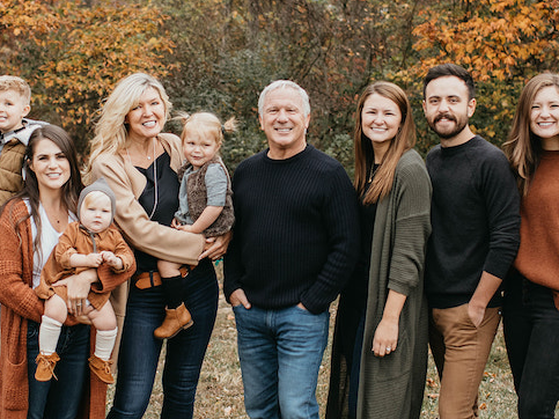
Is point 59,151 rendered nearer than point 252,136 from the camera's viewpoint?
Yes

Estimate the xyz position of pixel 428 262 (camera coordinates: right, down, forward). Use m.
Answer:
(0.73, 0.26, 3.57)

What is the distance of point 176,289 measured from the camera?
366 cm

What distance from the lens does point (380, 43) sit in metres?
13.0

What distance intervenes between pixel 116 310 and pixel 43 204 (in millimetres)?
617

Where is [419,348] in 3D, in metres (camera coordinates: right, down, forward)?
(0.69, 0.69, 3.60)

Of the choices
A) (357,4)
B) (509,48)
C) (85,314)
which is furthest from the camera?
(357,4)

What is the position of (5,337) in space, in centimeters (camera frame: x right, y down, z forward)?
(-127, 59, 340)

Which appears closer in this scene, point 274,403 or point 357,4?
point 274,403

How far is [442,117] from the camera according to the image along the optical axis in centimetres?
352

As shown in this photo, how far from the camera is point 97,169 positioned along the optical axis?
11.9ft

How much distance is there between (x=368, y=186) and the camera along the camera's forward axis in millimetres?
3731

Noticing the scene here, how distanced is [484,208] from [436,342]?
2.45ft

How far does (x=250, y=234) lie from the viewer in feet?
12.1

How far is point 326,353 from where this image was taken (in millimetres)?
7297

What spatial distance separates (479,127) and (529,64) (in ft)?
4.25

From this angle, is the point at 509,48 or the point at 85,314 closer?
the point at 85,314

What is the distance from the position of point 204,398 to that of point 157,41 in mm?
8363

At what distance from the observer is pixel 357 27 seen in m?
12.7

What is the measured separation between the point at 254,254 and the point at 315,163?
55 cm

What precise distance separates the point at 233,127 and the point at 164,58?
32.8 ft

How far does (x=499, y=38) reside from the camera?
10.3 meters

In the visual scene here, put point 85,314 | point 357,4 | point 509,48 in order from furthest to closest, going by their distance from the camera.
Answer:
1. point 357,4
2. point 509,48
3. point 85,314
